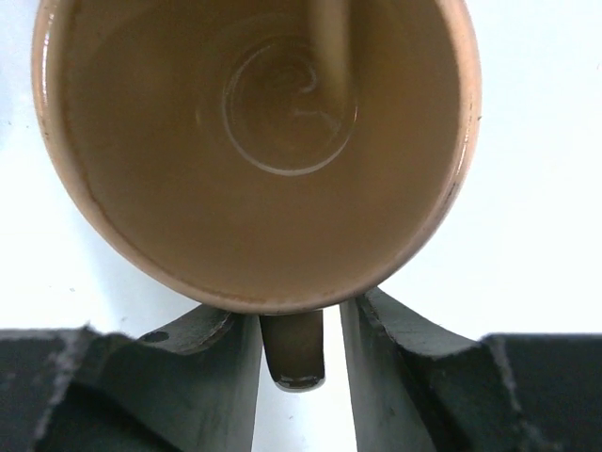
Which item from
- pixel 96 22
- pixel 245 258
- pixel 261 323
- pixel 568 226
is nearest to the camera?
pixel 96 22

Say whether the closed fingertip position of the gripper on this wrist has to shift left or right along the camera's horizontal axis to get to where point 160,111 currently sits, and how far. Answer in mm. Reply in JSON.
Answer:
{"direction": "left", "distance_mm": 38}

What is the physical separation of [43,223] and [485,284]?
8.49 inches

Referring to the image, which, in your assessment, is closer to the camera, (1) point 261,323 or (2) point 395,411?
(2) point 395,411

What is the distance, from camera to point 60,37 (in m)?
0.070

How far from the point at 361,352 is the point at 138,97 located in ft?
0.279

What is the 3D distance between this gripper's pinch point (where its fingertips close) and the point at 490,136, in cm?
9.6

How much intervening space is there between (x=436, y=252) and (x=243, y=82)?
4.42 inches

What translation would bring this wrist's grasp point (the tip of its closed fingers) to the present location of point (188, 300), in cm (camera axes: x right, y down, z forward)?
(-5.8, 2.0, 3.7)

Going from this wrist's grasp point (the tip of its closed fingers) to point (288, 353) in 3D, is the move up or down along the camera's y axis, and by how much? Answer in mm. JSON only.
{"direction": "down", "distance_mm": 23}

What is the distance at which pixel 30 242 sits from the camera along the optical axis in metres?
0.181

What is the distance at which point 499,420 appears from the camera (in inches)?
1.35

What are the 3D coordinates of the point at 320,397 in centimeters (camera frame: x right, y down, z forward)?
(0.8, 9.4, 20.4)

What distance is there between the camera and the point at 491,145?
154mm

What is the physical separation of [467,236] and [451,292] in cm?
2.9

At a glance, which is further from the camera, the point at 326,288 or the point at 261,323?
the point at 261,323

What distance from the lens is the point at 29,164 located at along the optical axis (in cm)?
16.7

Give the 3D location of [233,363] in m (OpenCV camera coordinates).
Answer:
(-0.017, 0.031, 0.085)

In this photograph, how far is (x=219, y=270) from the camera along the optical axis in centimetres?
8.9

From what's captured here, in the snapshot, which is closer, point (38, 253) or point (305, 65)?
point (305, 65)

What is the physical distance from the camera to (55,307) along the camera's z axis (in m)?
0.193

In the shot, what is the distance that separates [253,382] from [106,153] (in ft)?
0.255

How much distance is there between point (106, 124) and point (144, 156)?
0.013 meters

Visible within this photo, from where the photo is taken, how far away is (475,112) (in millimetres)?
72

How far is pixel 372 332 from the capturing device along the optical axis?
0.261 feet

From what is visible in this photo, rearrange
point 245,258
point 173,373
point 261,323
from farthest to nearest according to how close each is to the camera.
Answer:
point 261,323 → point 245,258 → point 173,373

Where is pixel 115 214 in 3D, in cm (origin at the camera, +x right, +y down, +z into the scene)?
(-4.3, -0.3, 8.2)
